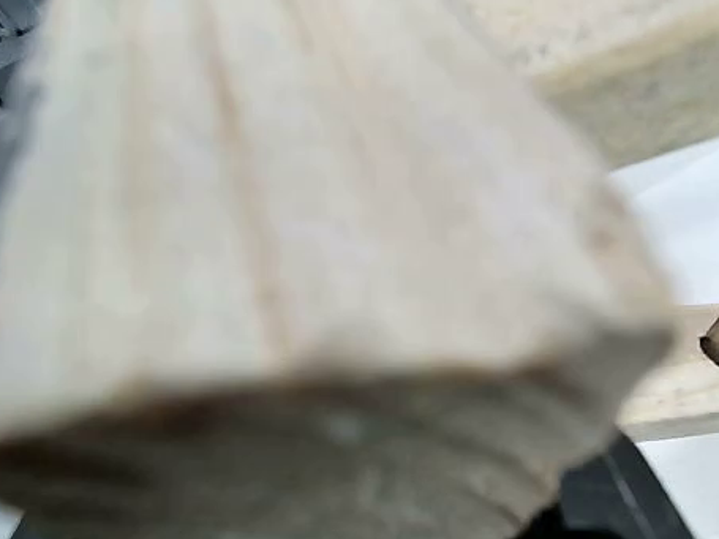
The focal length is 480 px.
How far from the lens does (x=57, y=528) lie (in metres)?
0.047

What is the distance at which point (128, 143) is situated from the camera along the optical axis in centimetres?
4.5

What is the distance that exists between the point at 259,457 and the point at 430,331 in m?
0.019

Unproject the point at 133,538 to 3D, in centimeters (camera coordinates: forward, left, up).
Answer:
(5.0, 2.4, -2.9)

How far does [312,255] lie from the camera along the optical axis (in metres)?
0.041

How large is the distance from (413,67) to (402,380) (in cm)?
3.0

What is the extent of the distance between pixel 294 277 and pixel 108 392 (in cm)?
1.7

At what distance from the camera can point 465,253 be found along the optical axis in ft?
0.139

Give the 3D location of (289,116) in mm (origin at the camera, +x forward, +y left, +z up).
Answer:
(45, 7, 14)

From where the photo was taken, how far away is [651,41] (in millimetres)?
49

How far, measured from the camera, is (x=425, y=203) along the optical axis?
0.142 ft

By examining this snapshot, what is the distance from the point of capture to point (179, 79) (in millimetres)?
47

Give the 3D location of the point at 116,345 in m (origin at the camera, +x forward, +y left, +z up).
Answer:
(0.038, 0.019, -0.006)

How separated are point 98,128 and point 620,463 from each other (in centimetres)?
6.9

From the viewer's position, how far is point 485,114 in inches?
1.87

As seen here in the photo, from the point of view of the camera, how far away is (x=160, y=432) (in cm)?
3.9

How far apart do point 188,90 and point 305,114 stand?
1.2 centimetres
